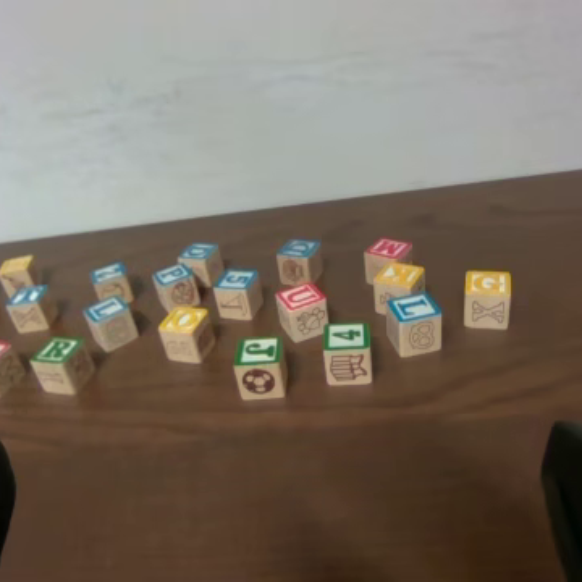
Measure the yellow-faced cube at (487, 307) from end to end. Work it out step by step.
Physical size ≈ 3.9 cm
Edge pixels: (487, 327), (489, 272)
Size in pixels = √((489 − 487)² + (327 − 272)²) = 55 px
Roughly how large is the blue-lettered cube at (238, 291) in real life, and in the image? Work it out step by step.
Physical size ≈ 4.0 cm
Edge pixels: (238, 270), (238, 319)
Size in pixels = 319 − 270 = 49 px
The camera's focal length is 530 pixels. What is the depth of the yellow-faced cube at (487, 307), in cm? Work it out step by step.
Depth = focal length × physical size / size in pixels = 530 × 3.9 / 55 = 37.6 cm
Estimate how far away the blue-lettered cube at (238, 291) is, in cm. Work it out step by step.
Depth = focal length × physical size / size in pixels = 530 × 4.0 / 49 = 43.3 cm
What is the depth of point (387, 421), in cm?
31.9
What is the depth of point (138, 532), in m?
0.28
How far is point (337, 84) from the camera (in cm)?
54.8
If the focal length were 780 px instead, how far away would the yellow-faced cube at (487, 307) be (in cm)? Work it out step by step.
Depth = focal length × physical size / size in pixels = 780 × 3.9 / 55 = 55.3 cm
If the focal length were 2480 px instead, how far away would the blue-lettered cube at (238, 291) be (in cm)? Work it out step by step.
Depth = focal length × physical size / size in pixels = 2480 × 4.0 / 49 = 202.4 cm
